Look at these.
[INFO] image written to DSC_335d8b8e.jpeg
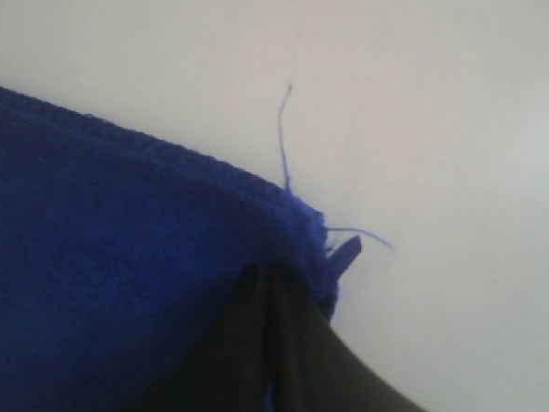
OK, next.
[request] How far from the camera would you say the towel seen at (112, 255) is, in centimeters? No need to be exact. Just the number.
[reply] 12
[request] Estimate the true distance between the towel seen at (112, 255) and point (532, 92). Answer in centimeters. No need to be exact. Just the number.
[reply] 13
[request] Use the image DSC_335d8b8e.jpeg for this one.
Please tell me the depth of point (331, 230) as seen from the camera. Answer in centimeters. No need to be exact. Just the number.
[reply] 13
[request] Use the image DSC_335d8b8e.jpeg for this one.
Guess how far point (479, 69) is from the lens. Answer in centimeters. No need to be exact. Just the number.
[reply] 14
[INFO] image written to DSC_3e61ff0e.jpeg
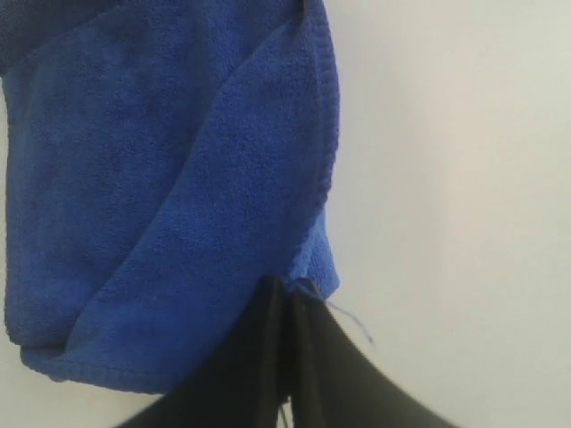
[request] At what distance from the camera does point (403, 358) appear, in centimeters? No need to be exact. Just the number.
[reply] 18
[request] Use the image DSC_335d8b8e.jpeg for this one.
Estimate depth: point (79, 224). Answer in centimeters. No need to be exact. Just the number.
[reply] 13
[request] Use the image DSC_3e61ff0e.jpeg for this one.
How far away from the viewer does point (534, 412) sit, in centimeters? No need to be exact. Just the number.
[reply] 17
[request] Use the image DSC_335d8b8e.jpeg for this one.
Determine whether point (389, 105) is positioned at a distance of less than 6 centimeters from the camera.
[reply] Nope.
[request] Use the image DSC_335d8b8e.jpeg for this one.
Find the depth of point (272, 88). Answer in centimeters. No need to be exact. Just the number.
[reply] 14
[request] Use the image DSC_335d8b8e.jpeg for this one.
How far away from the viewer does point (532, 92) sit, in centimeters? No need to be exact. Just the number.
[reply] 14
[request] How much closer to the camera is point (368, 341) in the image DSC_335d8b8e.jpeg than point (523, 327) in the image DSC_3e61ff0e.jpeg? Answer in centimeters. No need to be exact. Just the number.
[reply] 5
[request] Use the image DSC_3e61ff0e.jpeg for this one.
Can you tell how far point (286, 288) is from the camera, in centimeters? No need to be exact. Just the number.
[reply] 11
